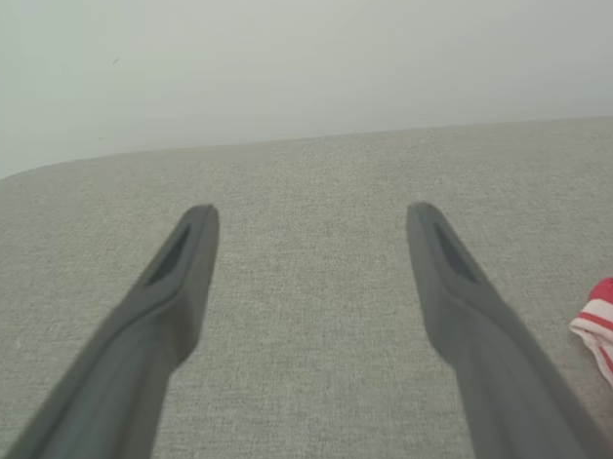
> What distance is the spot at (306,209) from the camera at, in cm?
34.8 cm
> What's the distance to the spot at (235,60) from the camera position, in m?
0.621 m
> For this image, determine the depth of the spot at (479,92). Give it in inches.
24.2 in
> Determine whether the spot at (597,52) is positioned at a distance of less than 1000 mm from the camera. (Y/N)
Y
